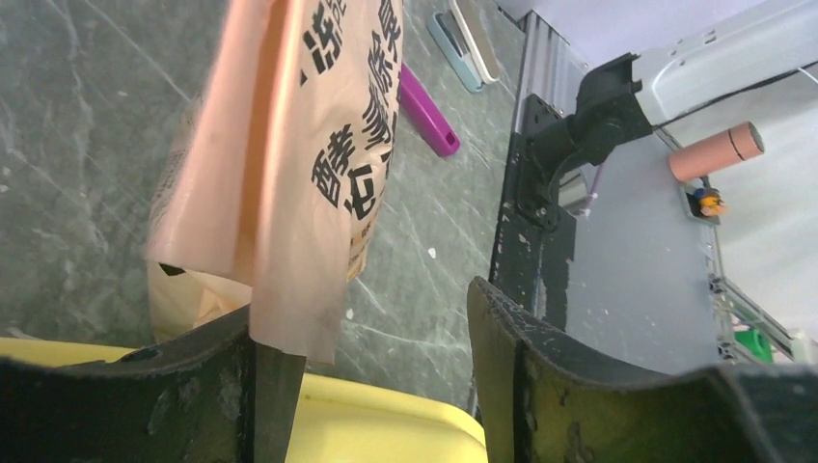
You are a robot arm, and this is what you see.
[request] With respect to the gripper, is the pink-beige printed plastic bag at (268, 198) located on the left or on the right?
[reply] left
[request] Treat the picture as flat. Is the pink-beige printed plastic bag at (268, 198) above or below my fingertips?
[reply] above
